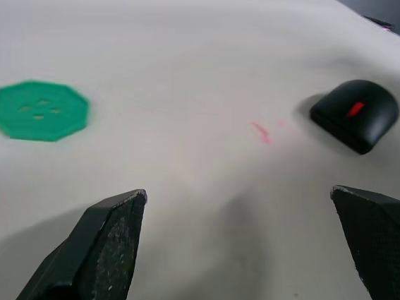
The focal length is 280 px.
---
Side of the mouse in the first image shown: right.
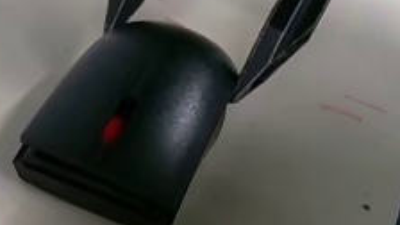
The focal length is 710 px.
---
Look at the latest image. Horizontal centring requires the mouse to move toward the right.
